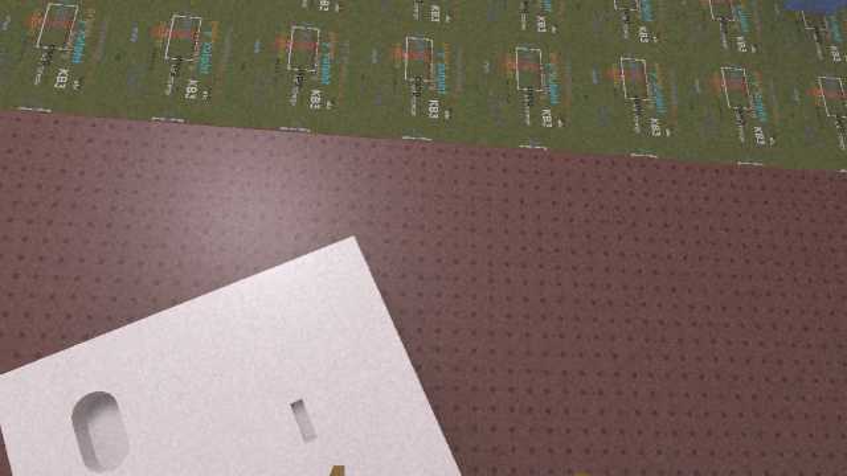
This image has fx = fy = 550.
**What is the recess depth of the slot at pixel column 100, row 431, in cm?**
1.1 cm

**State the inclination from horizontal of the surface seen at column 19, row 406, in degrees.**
0 degrees

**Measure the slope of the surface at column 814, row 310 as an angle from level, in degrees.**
0 degrees

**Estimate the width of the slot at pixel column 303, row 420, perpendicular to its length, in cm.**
0.5 cm

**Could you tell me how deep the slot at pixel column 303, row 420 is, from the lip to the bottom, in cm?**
0.5 cm

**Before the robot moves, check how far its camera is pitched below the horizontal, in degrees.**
70 degrees

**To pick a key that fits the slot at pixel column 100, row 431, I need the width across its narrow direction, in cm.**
1.6 cm

